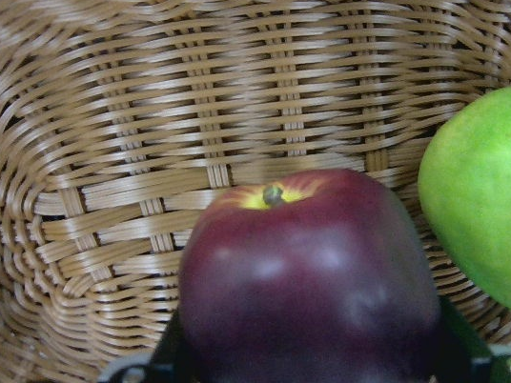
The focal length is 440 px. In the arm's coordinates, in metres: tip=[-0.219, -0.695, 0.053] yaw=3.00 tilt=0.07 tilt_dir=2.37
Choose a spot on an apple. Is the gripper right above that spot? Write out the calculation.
Apple: pixel (307, 287)
Where the gripper would land: (311, 315)
Error right in the picture: about -0.005 m
Error up in the picture: about 0.028 m
Picture right, in the arm's axes = (cos(yaw), sin(yaw)) = (cos(3.00), sin(3.00)) = (-0.990, 0.141)
Picture up, in the arm's axes = (-sin(yaw), cos(yaw)) = (-0.141, -0.990)
Move = error right * picture right + error up * picture up = -0.005 * (-0.990, 0.141) + 0.028 * (-0.141, -0.990) = (0.001, -0.028) m
Target = tip + move = (-0.219, -0.695) + (0.001, -0.028) = (-0.218, -0.723) m
Distance to move = sqrt(0.001^2 + (-0.028)^2) = 0.028 m
Lined up (within 0.02 m)? 0.028 >= 0.02, so no
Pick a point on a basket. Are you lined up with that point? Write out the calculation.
Basket: pixel (160, 68)
Where the gripper would land: (311, 315)
Error right in the picture: about -0.055 m
Error up in the picture: about 0.091 m
Picture right, in the arm's axes = (cos(yaw), sin(yaw)) = (cos(3.00), sin(3.00)) = (-0.990, 0.141)
Picture up, in the arm's axes = (-sin(yaw), cos(yaw)) = (-0.141, -0.990)
Move = error right * picture right + error up * picture up = -0.055 * (-0.990, 0.141) + 0.091 * (-0.141, -0.990) = (0.042, -0.098) m
Target = tip + move = (-0.219, -0.695) + (0.042, -0.098) = (-0.177, -0.793) m
Distance to move = sqrt(0.042^2 + (-0.098)^2) = 0.107 m
Lined up (within 0.02 m)? 0.107 >= 0.02, so no
